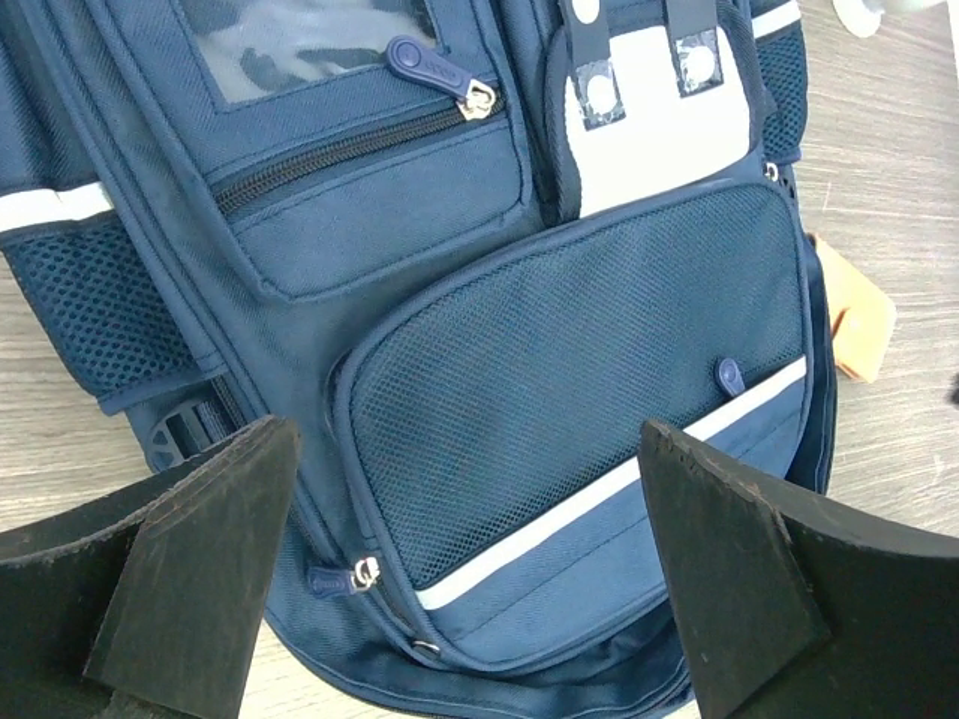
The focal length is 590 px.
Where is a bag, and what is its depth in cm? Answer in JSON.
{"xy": [471, 238], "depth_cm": 21.1}
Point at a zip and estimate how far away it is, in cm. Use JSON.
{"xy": [414, 63], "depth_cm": 19.6}
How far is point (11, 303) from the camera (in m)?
0.229
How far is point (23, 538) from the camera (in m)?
0.075
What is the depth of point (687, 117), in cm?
25.5
